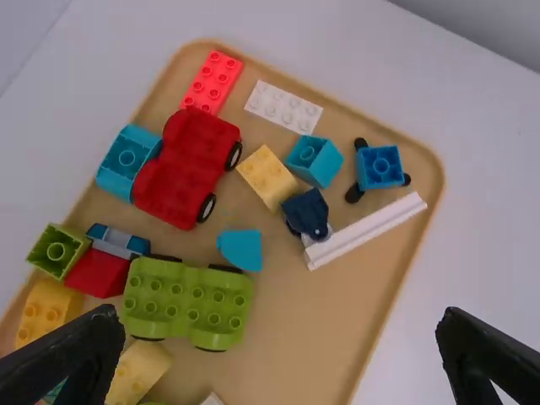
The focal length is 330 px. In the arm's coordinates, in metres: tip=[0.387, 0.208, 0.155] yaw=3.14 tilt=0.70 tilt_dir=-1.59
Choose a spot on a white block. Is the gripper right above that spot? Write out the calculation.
White block: at (283, 107)
Going straight down, the gripper lands at: (276, 300)
Offset right in the image ≈ 0.008 m
Offset up in the image ≈ 0.166 m
Image right, in the arm's axes = (cos(yaw), sin(yaw)) = (cos(3.14), sin(3.14)) = (-1.000, 0.002)
Image up, in the arm's axes = (-sin(yaw), cos(yaw)) = (-0.002, -1.000)
Move = offset right * image right + offset up * image up = 0.008 * (-1.000, 0.002) + 0.166 * (-0.002, -1.000) = (-0.008, -0.166) m
Target = tip + move = (0.387, 0.208) + (-0.008, -0.166) = (0.379, 0.042) m
Distance to move = sqrt((-0.008)^2 + (-0.166)^2) = 0.166 m
Lined up (within 0.02 m)? 0.166 >= 0.02, so no
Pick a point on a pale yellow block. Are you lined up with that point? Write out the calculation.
Pale yellow block: at (139, 371)
Going straight down, the gripper lands at: (276, 300)
Offset right in the image ≈ -0.101 m
Offset up in the image ≈ -0.049 m
Image right, in the arm's axes = (cos(yaw), sin(yaw)) = (cos(3.14), sin(3.14)) = (-1.000, 0.002)
Image up, in the arm's axes = (-sin(yaw), cos(yaw)) = (-0.002, -1.000)
Move = offset right * image right + offset up * image up = -0.101 * (-1.000, 0.002) + (-0.049) * (-0.002, -1.000) = (0.101, 0.049) m
Target = tip + move = (0.387, 0.208) + (0.101, 0.049) = (0.488, 0.257) m
Distance to move = sqrt(0.101^2 + 0.049^2) = 0.112 m
Lined up (within 0.02 m)? 0.112 >= 0.02, so no
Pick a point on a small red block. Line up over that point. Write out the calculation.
Small red block: at (211, 83)
Going straight down, the gripper lands at: (276, 300)
Offset right in the image ≈ -0.057 m
Offset up in the image ≈ 0.190 m
Image right, in the arm's axes = (cos(yaw), sin(yaw)) = (cos(3.14), sin(3.14)) = (-1.000, 0.002)
Image up, in the arm's axes = (-sin(yaw), cos(yaw)) = (-0.002, -1.000)
Move = offset right * image right + offset up * image up = -0.057 * (-1.000, 0.002) + 0.190 * (-0.002, -1.000) = (0.057, -0.190) m
Target = tip + move = (0.387, 0.208) + (0.057, -0.190) = (0.444, 0.018) m
Distance to move = sqrt(0.057^2 + (-0.190)^2) = 0.198 m
Lined up to begin with (within 0.02 m)? 0.198 >= 0.02, so no
